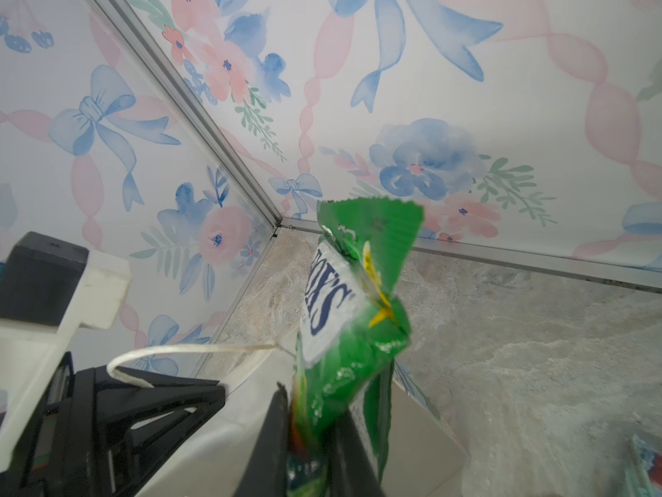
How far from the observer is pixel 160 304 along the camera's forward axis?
1.737 feet

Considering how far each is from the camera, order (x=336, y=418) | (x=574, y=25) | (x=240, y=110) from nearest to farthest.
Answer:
1. (x=336, y=418)
2. (x=574, y=25)
3. (x=240, y=110)

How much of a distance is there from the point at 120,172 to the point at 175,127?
129 mm

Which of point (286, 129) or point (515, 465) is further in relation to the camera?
point (286, 129)

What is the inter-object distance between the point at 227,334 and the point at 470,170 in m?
0.51

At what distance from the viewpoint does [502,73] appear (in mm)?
290

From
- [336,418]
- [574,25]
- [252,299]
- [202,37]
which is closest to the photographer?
[336,418]

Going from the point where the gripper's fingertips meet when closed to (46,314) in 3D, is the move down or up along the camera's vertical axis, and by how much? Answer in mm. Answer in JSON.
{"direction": "up", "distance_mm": 23}

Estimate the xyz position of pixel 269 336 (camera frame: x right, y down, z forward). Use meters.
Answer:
(-0.120, 0.158, 0.524)

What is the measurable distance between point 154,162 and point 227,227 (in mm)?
196

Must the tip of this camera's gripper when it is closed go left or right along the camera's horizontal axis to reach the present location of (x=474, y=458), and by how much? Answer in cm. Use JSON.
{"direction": "right", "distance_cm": 17.2}

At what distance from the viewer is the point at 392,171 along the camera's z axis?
1.470ft

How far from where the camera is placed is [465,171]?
1.290 ft

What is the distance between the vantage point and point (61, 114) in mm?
373

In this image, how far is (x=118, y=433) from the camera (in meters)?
0.14

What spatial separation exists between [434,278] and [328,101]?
306 mm

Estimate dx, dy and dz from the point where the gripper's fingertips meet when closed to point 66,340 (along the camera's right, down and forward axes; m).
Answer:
(-0.115, -0.010, 0.027)

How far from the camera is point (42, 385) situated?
121 mm

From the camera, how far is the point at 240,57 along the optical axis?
1.311 ft

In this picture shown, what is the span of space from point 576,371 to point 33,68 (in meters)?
0.77

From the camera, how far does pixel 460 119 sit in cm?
34.2

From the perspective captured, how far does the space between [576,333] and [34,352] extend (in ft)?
1.65

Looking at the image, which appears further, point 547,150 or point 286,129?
point 286,129

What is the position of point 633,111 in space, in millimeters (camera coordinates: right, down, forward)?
(271, -116, 274)

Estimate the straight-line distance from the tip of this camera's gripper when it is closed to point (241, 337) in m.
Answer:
0.50

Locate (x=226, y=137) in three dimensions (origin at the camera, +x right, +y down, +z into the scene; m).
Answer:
(-0.223, -0.217, 0.569)
